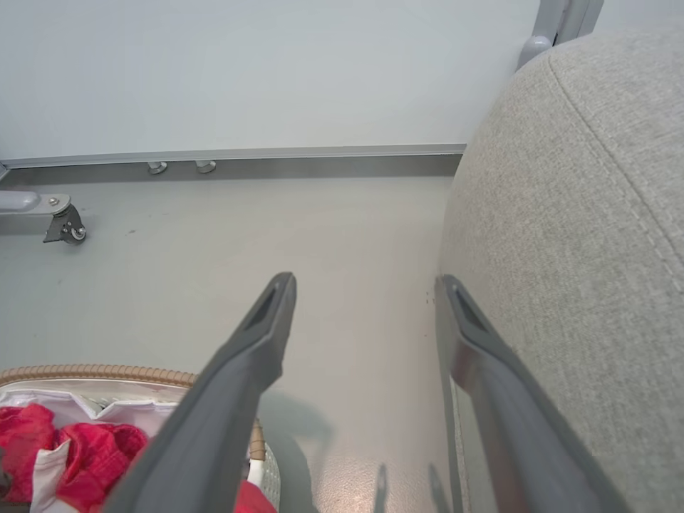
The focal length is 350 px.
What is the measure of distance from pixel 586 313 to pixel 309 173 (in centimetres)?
59.5

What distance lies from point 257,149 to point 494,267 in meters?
0.510

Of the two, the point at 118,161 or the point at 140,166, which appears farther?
the point at 140,166

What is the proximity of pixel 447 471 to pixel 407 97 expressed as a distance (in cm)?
48.1

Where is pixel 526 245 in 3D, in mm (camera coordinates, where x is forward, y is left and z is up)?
(167, -90, 5)

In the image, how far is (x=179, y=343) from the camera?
1.562ft

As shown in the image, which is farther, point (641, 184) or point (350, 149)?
point (350, 149)

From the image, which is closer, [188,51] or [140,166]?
[188,51]

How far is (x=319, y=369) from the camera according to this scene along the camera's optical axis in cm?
43.3

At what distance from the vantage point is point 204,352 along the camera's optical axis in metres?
0.464

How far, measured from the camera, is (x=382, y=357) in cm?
43.3

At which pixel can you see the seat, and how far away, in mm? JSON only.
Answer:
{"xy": [645, 213], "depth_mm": 123}

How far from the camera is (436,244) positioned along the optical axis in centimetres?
53.5

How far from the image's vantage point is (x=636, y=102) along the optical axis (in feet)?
0.492

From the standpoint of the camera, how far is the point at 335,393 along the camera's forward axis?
413 millimetres

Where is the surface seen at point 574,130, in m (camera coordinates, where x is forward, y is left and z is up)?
(0.165, -0.114, 0.062)

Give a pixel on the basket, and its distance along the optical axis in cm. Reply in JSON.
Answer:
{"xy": [75, 372], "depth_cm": 29.7}

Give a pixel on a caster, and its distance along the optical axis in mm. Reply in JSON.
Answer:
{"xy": [65, 224], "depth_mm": 579}

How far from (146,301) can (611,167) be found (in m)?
0.568

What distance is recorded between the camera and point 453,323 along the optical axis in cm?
8.8
